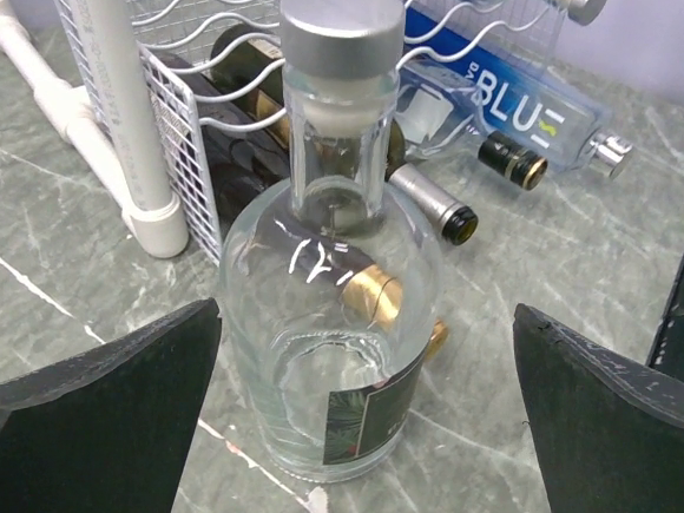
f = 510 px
**Question:** What is the direct line distance between point 512,300 and point 56,185 in m?
**Answer:** 0.374 meters

**Question:** Find the depth of point 355,364. In m, please.
**Answer:** 0.192 meters

**Question:** What's the camera's distance to point 14,349 in m?
**Answer:** 0.331 meters

**Question:** Is the distance from the camera to point 191,99 smaller than the distance from the camera to point 512,300?
**Answer:** yep

